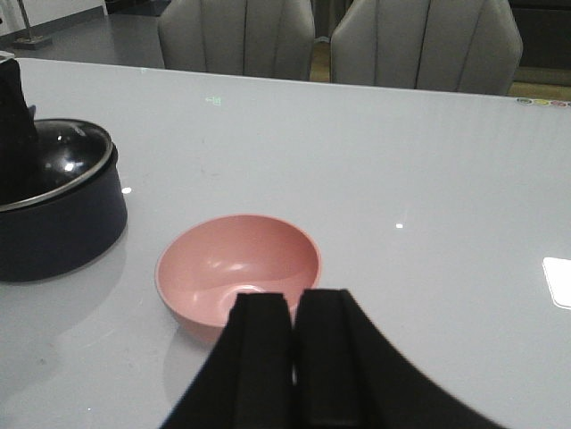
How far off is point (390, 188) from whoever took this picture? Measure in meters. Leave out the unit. 0.559
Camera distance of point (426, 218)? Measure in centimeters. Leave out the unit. 50.5
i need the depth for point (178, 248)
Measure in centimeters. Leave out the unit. 38.0
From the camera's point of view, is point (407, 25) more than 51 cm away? yes
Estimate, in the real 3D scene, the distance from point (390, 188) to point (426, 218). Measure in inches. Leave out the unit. 2.8
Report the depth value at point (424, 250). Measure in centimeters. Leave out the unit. 45.8
